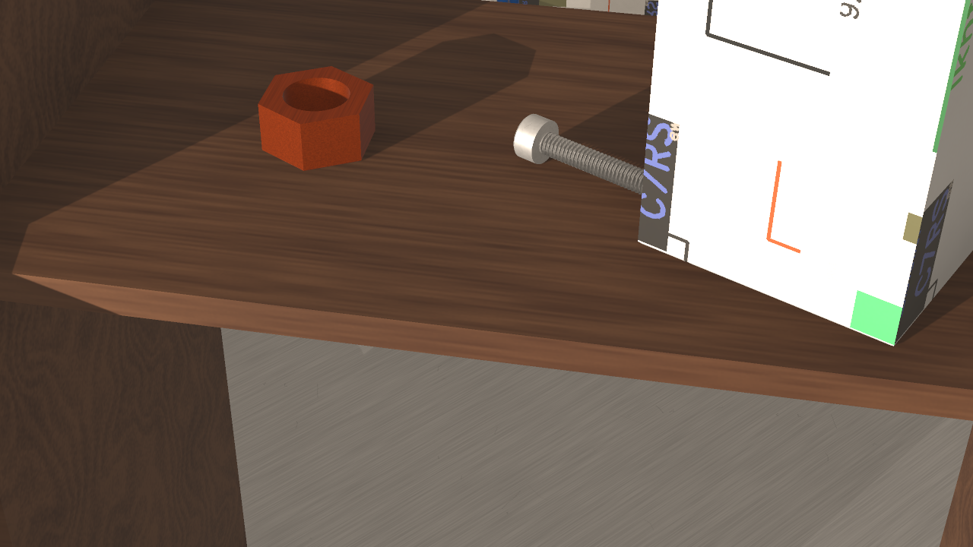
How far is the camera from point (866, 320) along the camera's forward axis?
12.51 inches

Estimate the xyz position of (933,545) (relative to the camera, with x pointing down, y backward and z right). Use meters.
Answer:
(0.116, -0.644, 0.191)

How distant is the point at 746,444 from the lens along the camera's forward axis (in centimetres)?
69.4

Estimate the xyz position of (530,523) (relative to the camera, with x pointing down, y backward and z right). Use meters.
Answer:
(0.108, -0.652, 0.019)

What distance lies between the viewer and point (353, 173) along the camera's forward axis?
1.215 feet

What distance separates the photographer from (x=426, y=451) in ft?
2.25

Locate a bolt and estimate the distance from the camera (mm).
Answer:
(548, 143), 369 mm

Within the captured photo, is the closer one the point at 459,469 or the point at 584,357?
the point at 584,357

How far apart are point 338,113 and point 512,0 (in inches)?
72.09

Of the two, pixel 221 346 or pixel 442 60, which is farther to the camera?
pixel 221 346

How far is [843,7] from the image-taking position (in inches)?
11.24

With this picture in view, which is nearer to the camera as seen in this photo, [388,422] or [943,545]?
[943,545]

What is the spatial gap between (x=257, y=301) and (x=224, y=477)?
256mm

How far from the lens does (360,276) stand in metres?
0.34

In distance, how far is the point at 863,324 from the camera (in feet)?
1.05

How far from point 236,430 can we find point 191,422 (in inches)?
6.90

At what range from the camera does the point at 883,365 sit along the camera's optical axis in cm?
31.3

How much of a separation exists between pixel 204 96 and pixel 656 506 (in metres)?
0.34
